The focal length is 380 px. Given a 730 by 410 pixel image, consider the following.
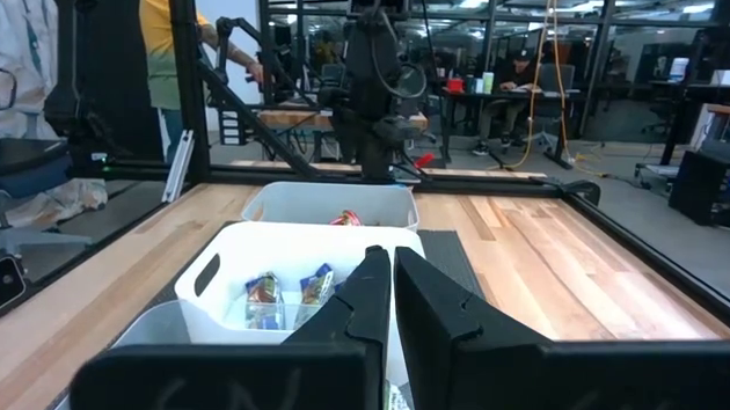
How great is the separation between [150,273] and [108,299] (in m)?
0.054

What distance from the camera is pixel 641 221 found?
109.14 inches

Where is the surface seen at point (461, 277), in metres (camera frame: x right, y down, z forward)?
(0.118, 0.088, 0.458)

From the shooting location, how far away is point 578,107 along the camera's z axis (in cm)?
430.3

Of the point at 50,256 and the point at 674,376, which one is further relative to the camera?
the point at 50,256

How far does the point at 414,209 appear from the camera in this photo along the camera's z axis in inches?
17.98

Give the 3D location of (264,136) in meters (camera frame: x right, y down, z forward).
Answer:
(-0.193, -0.133, 0.727)

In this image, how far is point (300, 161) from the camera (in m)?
0.743

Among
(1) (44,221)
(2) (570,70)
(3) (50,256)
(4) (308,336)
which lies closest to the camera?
(4) (308,336)

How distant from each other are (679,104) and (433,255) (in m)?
3.791

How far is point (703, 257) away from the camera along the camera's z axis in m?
2.270

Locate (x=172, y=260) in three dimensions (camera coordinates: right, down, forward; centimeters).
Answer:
(-24.2, 6.9, 47.0)

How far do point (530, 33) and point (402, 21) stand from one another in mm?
4129

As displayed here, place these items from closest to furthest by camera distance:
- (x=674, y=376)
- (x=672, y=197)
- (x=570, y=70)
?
(x=674, y=376)
(x=672, y=197)
(x=570, y=70)

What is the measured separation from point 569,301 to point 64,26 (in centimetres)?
91.9

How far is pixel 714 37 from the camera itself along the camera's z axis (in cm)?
306.9

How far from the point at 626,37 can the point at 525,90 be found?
47.52 inches

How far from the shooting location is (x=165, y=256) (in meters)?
0.479

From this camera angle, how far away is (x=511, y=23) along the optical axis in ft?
12.867

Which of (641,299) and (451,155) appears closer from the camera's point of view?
(641,299)

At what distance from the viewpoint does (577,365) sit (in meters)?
0.035

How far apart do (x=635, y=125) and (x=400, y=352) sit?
17.291 feet
